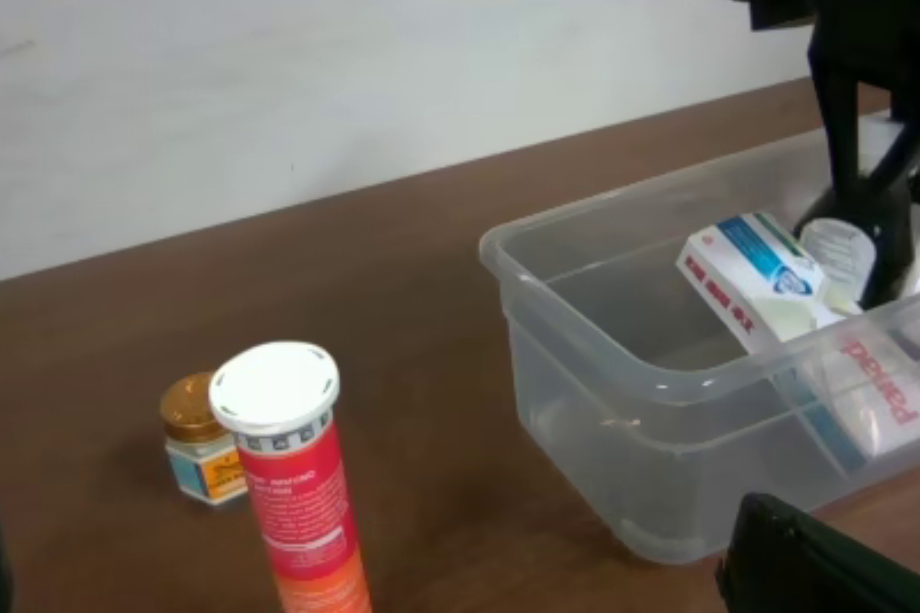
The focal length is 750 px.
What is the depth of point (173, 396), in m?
0.342
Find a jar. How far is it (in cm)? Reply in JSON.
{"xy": [200, 441], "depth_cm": 33.1}
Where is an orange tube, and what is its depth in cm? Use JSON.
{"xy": [292, 503], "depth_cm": 18.4}
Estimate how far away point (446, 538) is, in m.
0.313
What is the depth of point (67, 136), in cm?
56.6
